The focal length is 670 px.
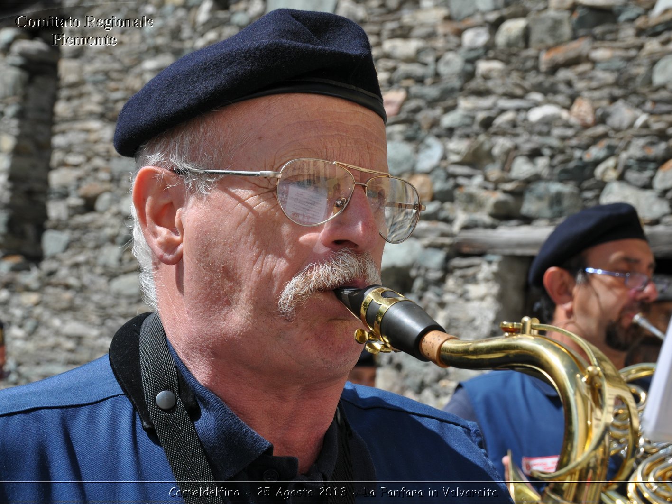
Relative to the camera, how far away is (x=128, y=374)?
150 centimetres

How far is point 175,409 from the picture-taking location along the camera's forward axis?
1.44m

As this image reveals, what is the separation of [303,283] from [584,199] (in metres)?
3.48

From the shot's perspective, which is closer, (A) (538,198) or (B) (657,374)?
(B) (657,374)

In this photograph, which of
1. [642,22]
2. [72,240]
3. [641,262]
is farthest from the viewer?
[72,240]

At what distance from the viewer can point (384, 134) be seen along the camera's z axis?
1.72m

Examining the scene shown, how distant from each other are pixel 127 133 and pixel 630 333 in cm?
253

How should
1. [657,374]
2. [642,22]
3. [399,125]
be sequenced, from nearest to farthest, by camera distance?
[657,374] < [642,22] < [399,125]

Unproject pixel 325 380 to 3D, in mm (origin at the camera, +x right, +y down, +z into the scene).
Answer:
(-24, 287, 1509)

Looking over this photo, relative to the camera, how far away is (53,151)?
7.07m

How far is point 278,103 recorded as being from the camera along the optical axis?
153 centimetres

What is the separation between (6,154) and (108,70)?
1445 mm

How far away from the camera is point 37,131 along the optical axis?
729cm

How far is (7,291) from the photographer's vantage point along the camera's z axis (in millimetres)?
7075

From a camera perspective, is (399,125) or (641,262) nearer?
(641,262)

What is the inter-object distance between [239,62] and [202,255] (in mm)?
442

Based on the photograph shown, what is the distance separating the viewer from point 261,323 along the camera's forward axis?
4.77 feet

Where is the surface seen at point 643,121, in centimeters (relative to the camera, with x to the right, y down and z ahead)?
(195, -83, 427)

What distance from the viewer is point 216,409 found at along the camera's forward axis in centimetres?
147

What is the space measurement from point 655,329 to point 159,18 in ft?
17.8

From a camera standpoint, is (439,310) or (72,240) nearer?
(439,310)

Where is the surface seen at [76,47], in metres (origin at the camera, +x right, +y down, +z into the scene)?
(-2.74, -2.16, 7.09)

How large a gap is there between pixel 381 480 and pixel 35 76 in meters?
7.09
